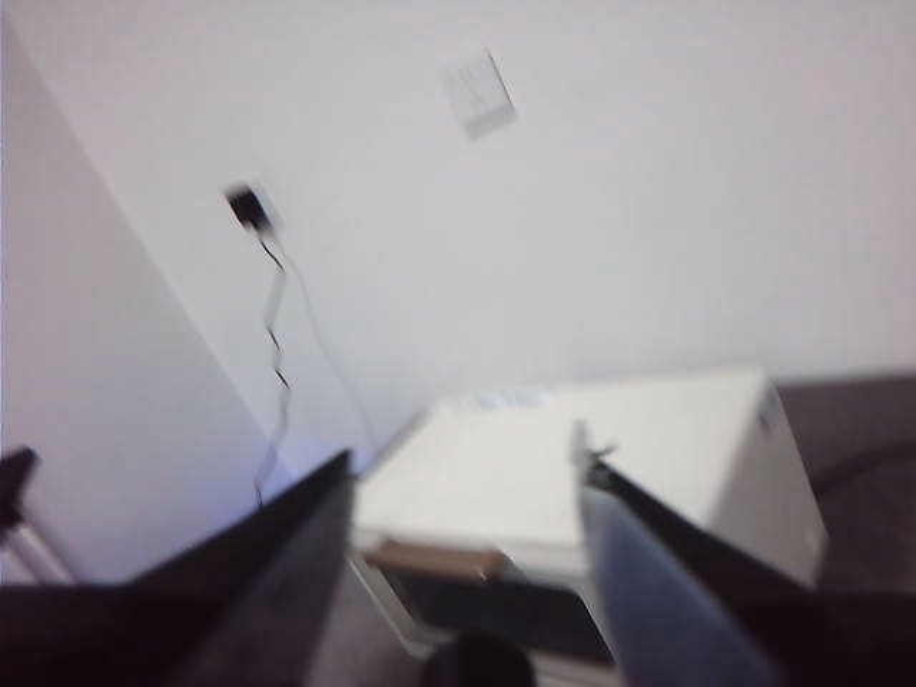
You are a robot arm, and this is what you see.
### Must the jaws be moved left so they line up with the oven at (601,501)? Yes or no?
No

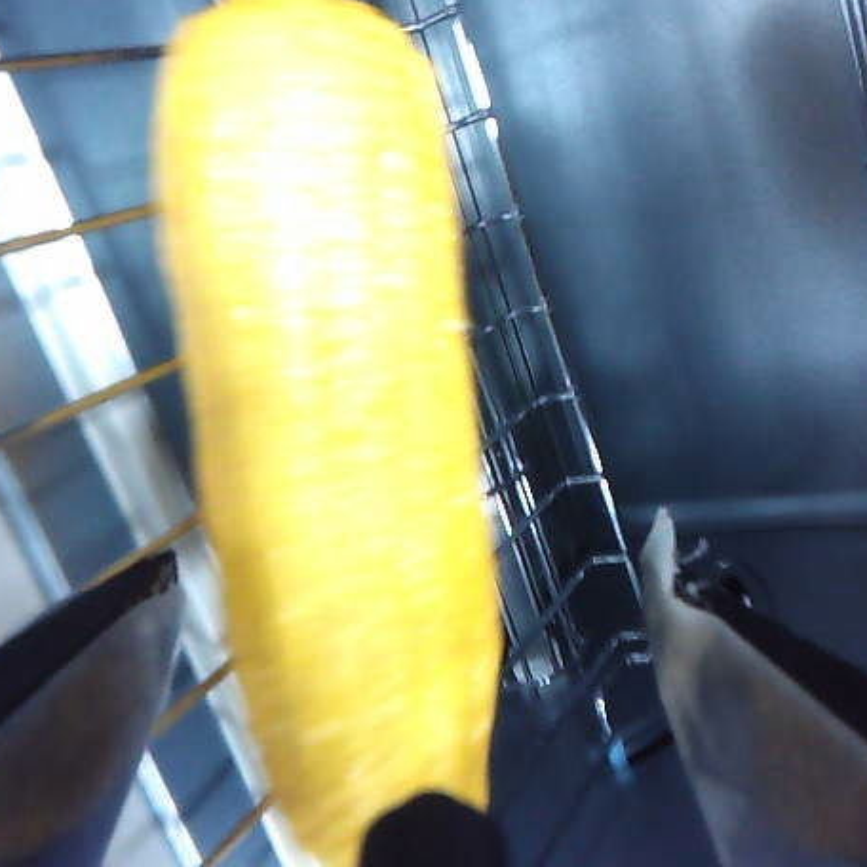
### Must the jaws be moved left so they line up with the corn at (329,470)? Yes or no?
Yes

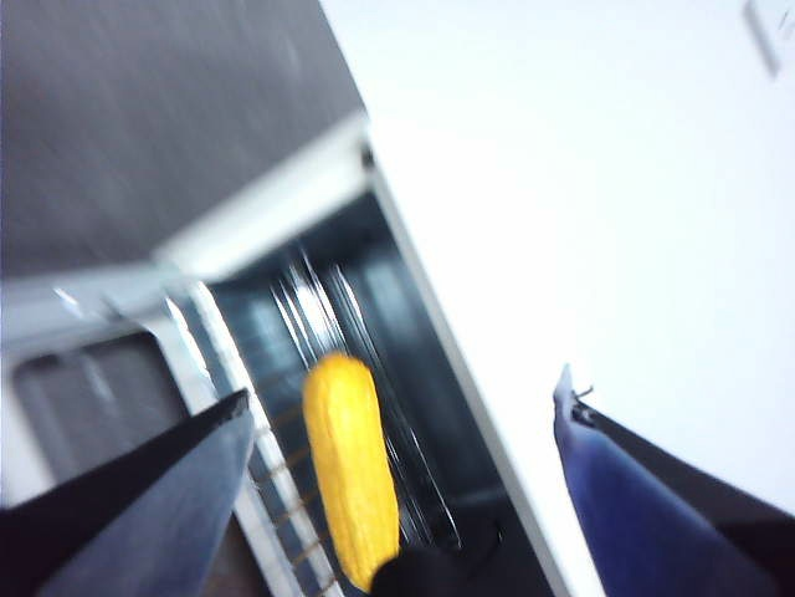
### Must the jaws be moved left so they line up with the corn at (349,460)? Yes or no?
Yes

